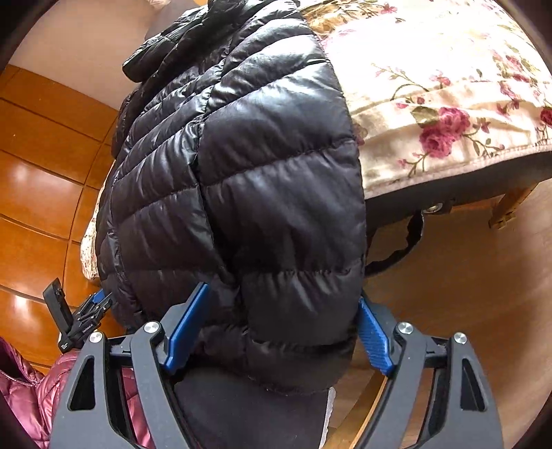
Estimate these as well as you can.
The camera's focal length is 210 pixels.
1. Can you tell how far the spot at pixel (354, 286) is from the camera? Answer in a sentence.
Its depth is about 8.7 centimetres.
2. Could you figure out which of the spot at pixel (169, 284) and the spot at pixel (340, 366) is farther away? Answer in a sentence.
The spot at pixel (169, 284) is the farther one.
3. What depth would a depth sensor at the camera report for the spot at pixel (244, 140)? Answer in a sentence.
Its depth is about 9.6 centimetres.
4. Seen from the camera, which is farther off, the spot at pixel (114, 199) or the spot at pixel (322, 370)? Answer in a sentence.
The spot at pixel (114, 199) is the farther one.
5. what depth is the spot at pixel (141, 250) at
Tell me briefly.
15.6 centimetres.
